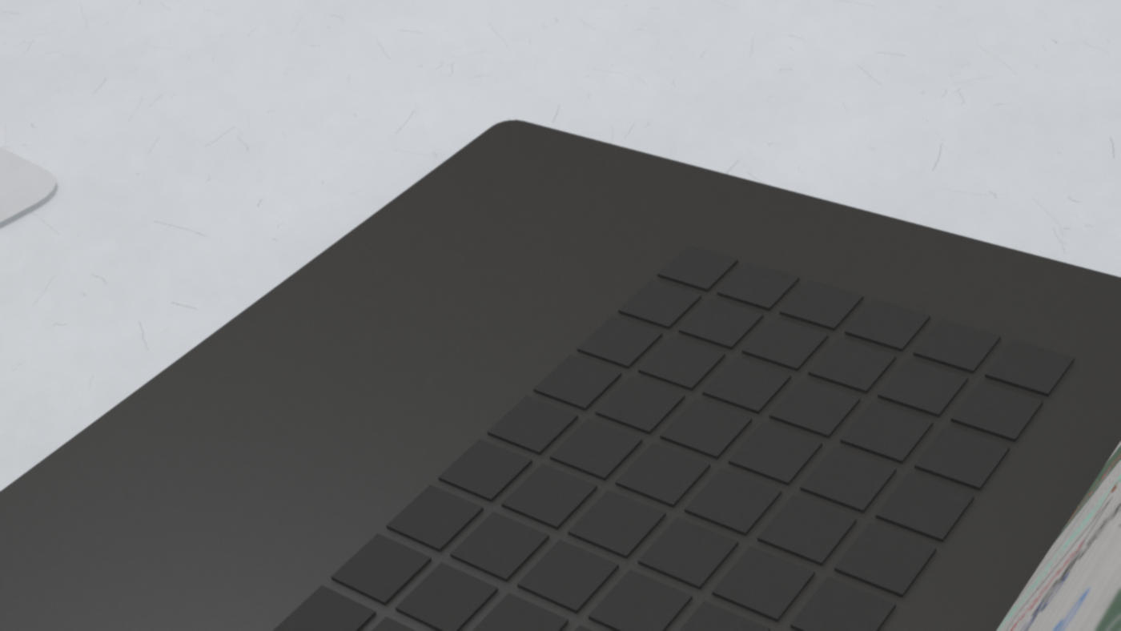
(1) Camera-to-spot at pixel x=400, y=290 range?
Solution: ~463 mm
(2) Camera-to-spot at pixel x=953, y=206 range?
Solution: ~489 mm
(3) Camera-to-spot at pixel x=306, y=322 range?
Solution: ~455 mm
